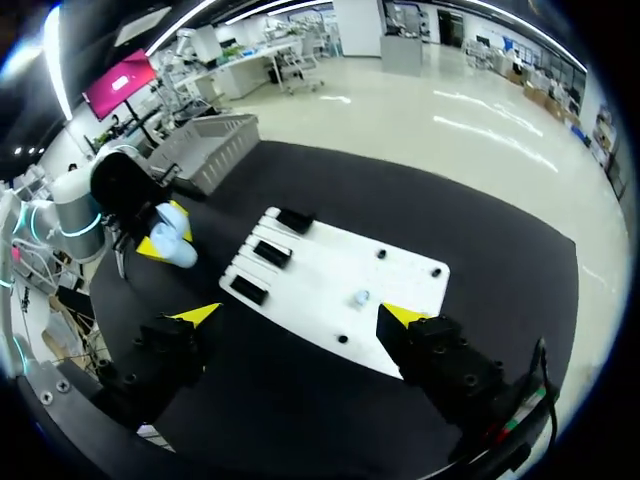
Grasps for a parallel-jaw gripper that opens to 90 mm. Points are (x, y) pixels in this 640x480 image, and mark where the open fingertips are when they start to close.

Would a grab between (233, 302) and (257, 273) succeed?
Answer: Yes

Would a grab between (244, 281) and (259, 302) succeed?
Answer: No

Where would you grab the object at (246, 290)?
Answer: [[243, 304], [259, 279]]

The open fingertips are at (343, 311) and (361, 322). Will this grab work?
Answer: No

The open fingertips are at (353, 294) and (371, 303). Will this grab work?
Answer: Yes

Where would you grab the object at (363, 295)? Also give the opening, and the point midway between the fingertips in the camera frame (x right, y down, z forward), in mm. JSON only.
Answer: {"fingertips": [[348, 295], [374, 306]], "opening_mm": 34, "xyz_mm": [64, 81, 241]}

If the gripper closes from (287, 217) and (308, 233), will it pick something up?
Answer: No

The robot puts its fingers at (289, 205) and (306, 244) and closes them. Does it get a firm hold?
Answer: Yes

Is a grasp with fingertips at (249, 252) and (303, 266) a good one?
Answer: Yes

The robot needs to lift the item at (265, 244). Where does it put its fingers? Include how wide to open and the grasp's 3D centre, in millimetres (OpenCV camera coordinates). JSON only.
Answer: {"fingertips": [[268, 270], [281, 244]], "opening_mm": 43, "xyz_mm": [-46, 34, 295]}

